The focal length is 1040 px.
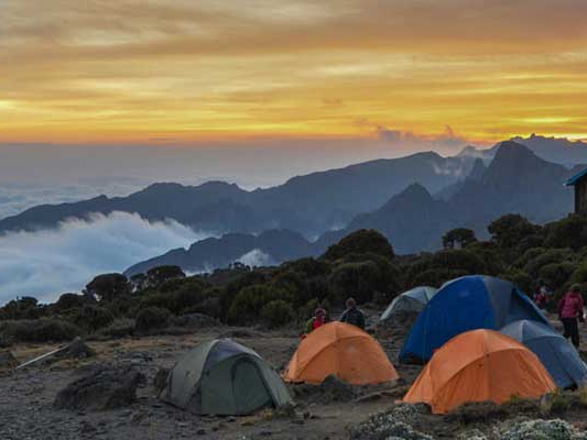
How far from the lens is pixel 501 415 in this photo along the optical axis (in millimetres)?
12257

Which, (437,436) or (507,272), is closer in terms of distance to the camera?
(437,436)

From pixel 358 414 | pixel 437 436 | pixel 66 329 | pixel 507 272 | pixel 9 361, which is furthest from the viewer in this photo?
pixel 507 272

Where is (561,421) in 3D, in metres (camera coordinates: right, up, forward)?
(2.53, -1.93, 10.36)

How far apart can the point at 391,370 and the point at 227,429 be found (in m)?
4.22

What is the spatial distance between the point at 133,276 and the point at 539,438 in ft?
131

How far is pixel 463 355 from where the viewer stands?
13.5 m

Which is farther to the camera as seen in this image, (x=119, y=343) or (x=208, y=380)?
(x=119, y=343)

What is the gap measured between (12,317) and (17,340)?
8.19 m

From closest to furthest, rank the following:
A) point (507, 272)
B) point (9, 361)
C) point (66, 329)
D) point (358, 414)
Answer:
point (358, 414) < point (9, 361) < point (66, 329) < point (507, 272)

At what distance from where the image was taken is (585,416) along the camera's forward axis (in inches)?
461

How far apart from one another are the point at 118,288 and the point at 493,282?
2882 cm

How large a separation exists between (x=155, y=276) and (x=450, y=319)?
3025 cm

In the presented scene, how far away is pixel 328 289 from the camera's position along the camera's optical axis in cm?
3271

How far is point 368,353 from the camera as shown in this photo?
16.9 m

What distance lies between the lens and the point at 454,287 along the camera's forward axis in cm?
1874

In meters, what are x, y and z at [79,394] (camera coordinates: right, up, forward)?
(-3.24, -2.66, 15.57)

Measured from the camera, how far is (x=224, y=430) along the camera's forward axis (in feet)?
44.1

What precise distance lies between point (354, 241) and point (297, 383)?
27.6 meters

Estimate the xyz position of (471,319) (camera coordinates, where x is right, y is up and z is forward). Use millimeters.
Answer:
(3010, -1705, 18361)

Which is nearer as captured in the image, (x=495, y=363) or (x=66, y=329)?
(x=495, y=363)

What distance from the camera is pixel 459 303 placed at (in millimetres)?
18559

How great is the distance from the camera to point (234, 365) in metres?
14.6
